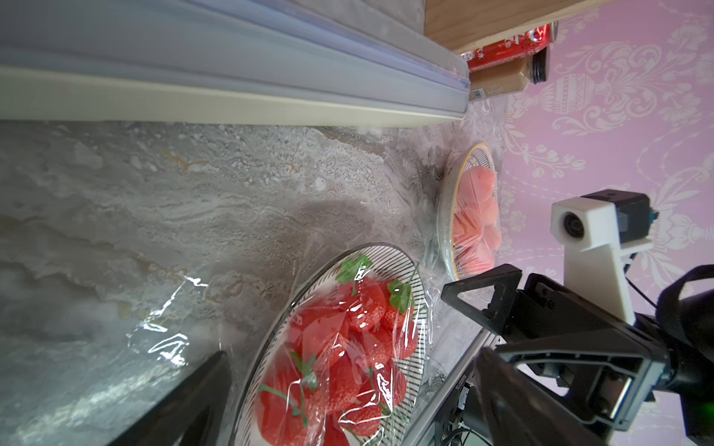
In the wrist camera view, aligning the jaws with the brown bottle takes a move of 20.6 centimetres to the right and 9.5 centimetres up.
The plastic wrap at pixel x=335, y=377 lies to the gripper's left.
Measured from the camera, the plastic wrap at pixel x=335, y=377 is 16.6 centimetres away.
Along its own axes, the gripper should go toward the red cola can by 19.4 centimetres to the right and 12.5 centimetres up.
